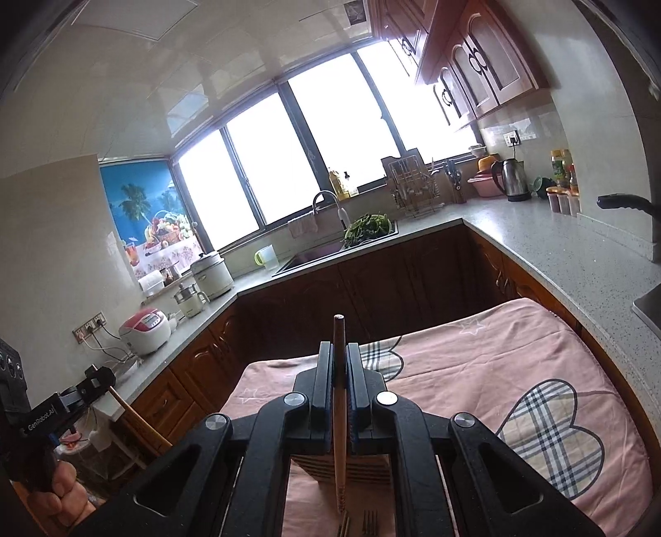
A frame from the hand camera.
Give an estimate of the distance between the spot at column 310, row 124 and the spot at column 279, row 116. Use meters. Just the number. 0.30
What's the camera's distance to the spot at column 462, row 165 in meters? Just the number. 1.45
Estimate the true distance between the spot at column 538, row 244 and the spot at column 293, row 96. Use meters. Just the number. 2.05
Report the depth value at the spot at column 538, row 244. Use meters. Just the number. 0.57
the depth at the spot at column 279, row 116 in meters? Just the number. 1.78
How far does the spot at column 401, row 292 lie from the point of view of this shot in meters? Just the number. 1.37
